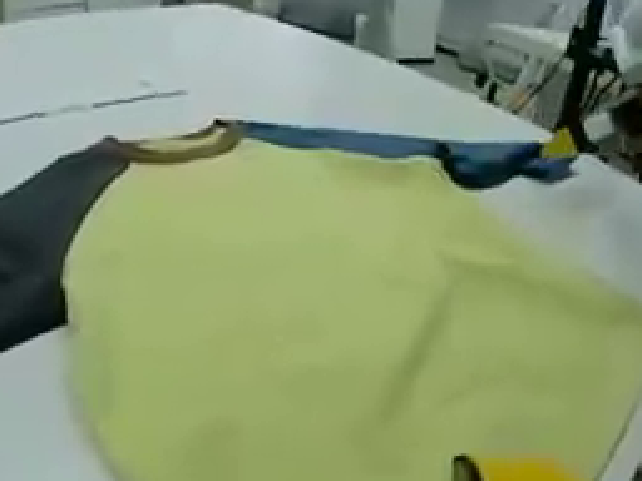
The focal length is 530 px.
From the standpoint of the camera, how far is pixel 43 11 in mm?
1992

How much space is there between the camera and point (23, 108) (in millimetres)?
490

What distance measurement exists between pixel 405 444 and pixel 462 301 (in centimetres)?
12.5

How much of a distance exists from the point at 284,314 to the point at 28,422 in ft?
0.478

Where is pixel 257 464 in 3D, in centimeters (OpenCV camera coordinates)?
(-2.3, 9.4, 20.8)

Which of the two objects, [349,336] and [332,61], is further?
[332,61]

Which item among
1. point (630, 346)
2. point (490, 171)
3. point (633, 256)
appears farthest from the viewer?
point (490, 171)

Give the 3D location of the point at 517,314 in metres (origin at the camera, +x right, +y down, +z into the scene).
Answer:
(0.133, 0.047, 0.333)

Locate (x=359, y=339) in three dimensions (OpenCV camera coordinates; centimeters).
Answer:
(2.2, 5.3, 28.4)

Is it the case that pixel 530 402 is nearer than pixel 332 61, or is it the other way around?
pixel 530 402

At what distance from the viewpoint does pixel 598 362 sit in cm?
30.5

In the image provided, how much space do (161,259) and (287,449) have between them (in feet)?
0.488

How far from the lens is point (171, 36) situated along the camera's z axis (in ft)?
2.737

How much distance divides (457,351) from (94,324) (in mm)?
201

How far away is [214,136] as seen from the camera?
476 mm

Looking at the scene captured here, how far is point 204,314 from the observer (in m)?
0.275

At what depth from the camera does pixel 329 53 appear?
86.0 centimetres

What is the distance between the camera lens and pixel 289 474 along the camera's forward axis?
0.677 ft

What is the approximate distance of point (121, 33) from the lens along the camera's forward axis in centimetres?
82.6

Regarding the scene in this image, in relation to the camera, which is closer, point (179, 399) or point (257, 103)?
point (179, 399)

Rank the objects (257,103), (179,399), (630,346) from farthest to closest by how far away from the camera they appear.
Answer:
(257,103)
(630,346)
(179,399)

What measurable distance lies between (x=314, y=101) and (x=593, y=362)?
17.32 inches

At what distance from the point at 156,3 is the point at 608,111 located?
2407 mm
